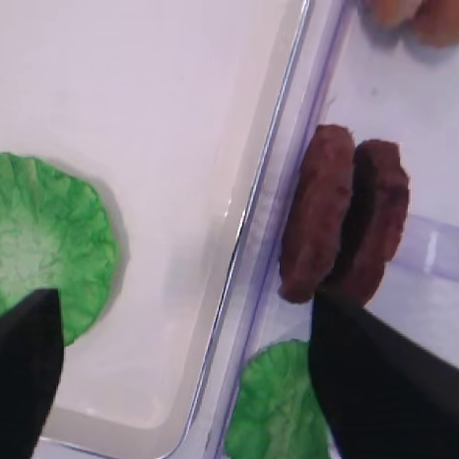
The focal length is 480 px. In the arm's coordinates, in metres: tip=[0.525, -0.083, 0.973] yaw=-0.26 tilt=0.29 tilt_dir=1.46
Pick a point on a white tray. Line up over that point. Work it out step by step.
White tray: at (148, 96)
Where the gripper would land: (196, 232)
Error right in the picture ≈ -0.033 m
Error up in the picture ≈ 0.088 m
Picture right, in the arm's axes = (cos(yaw), sin(yaw)) = (cos(-0.26), sin(-0.26)) = (0.966, -0.257)
Picture up, in the arm's axes = (-sin(yaw), cos(yaw)) = (0.257, 0.966)
Move = error right × picture right + error up × picture up = -0.033 × (0.966, -0.257) + 0.088 × (0.257, 0.966) = (-0.009, 0.093) m
Goal = tip + move = (0.525, -0.083) + (-0.009, 0.093) = (0.516, 0.010) m
Distance to move = √((-0.009)² + 0.093²) = 0.093 m
Lined up to begin with (within 0.02 m)? 0.093 ≥ 0.02, so no
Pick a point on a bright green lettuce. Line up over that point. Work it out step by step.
Bright green lettuce: at (12, 227)
Where the gripper would land: (196, 232)
Error right in the picture ≈ -0.113 m
Error up in the picture ≈ 0.005 m
Picture right, in the arm's axes = (cos(yaw), sin(yaw)) = (cos(-0.26), sin(-0.26)) = (0.966, -0.257)
Picture up, in the arm's axes = (-sin(yaw), cos(yaw)) = (0.257, 0.966)
Move = error right × picture right + error up × picture up = -0.113 × (0.966, -0.257) + 0.005 × (0.257, 0.966) = (-0.108, 0.034) m
Goal = tip + move = (0.525, -0.083) + (-0.108, 0.034) = (0.417, -0.049) m
Distance to move = √((-0.108)² + 0.034²) = 0.113 m
Lined up to begin with (within 0.02 m)? 0.113 ≥ 0.02, so no
